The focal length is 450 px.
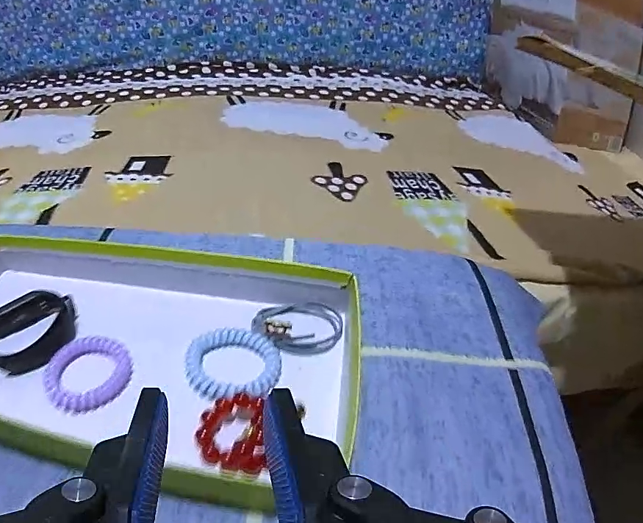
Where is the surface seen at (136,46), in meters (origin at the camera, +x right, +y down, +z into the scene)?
(-0.509, -0.648, 1.149)

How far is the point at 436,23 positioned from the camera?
48.29 inches

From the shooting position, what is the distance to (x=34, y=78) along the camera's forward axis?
1.125 meters

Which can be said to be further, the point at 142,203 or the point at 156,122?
the point at 156,122

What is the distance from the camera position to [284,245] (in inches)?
14.28

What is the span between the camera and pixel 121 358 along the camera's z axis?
0.780ft

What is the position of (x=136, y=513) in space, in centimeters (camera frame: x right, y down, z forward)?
(-3.1, 4.6, 6.8)

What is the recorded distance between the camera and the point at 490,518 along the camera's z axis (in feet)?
0.231

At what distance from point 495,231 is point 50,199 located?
0.604 metres

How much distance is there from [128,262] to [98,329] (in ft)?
0.178

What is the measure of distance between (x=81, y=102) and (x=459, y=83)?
110.2cm

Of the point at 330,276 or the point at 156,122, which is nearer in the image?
the point at 330,276

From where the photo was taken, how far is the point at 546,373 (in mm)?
280

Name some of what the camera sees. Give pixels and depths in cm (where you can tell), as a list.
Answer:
- green-rimmed white tray (352, 356): 24.7 cm
- sheep-pattern sheet (289, 165): 69.3 cm
- red bead bracelet (232, 435)
- purple coil tie (87, 374)
- black band (29, 330)
- charm (298, 328): 28.8 cm

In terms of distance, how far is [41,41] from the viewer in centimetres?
107.0

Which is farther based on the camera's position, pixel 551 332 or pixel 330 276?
pixel 551 332

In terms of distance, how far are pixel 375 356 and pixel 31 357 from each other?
0.211m

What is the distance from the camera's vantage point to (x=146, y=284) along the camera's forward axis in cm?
30.2
